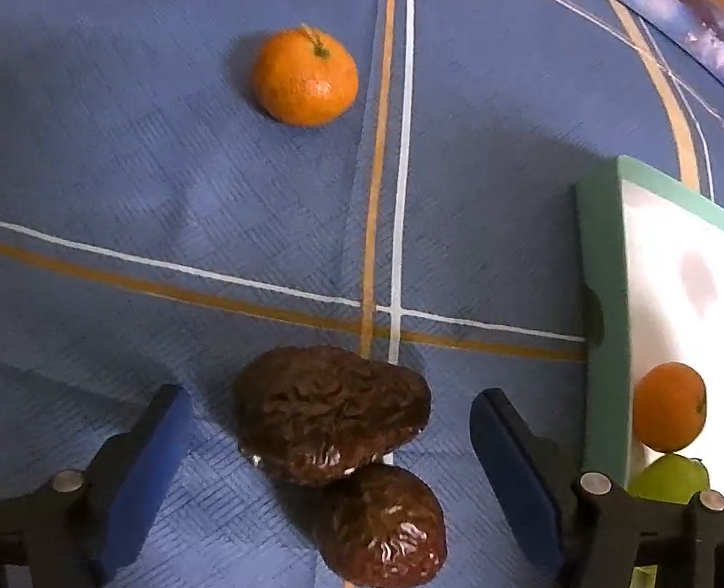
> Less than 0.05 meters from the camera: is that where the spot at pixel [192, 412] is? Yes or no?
No
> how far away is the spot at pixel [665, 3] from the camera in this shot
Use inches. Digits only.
10.4
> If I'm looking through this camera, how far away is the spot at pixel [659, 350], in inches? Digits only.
7.1
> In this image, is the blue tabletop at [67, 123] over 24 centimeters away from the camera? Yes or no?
No
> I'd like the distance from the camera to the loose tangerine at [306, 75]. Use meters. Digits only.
0.125
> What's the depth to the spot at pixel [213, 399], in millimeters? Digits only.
118
